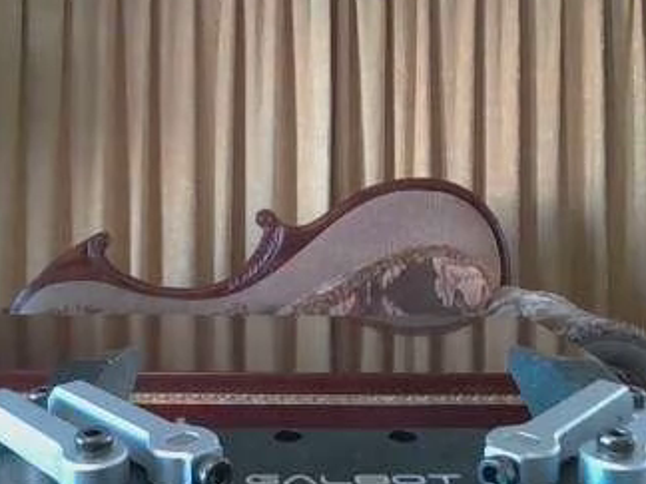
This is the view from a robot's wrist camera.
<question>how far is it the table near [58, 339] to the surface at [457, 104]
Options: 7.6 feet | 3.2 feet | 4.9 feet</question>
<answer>7.6 feet</answer>
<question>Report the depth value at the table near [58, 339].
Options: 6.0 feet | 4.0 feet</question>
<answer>4.0 feet</answer>
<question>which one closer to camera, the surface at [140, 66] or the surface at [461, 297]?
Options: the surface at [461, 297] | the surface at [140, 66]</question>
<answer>the surface at [461, 297]</answer>
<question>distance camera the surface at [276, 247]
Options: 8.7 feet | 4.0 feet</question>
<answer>8.7 feet</answer>
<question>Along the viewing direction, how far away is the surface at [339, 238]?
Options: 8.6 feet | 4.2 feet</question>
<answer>8.6 feet</answer>
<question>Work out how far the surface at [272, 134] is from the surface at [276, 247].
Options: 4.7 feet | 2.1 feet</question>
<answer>2.1 feet</answer>
